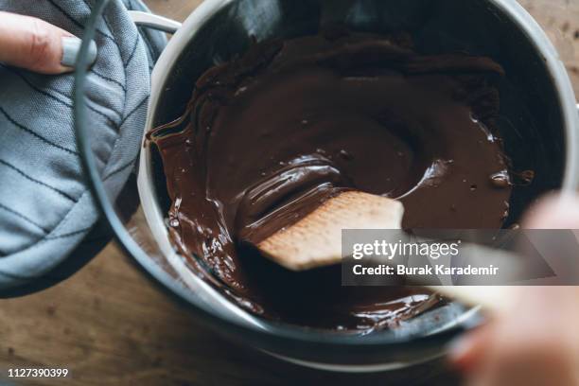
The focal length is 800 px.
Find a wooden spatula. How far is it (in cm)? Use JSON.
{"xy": [356, 216], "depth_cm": 33.1}
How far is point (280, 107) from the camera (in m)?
0.36
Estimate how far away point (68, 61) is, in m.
0.33
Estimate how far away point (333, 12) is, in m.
0.35
